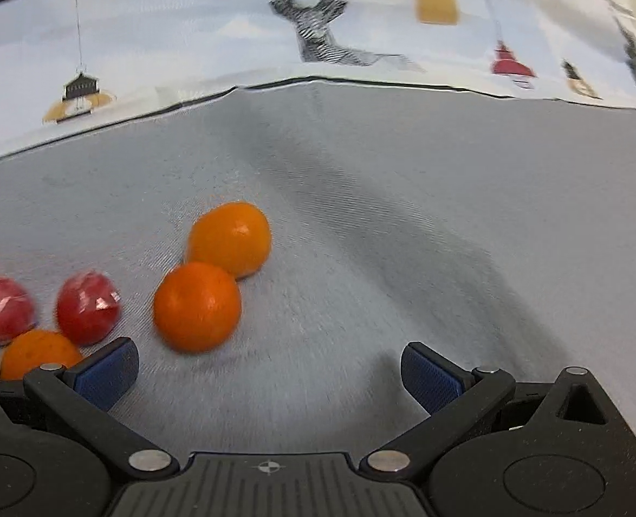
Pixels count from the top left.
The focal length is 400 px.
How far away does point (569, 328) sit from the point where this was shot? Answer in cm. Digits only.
16.7
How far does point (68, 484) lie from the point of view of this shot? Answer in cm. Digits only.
4.4
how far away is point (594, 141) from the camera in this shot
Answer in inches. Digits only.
13.1
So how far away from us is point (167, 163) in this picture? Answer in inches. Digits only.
9.1
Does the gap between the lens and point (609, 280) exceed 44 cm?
No.
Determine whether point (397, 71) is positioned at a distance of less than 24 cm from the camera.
No.
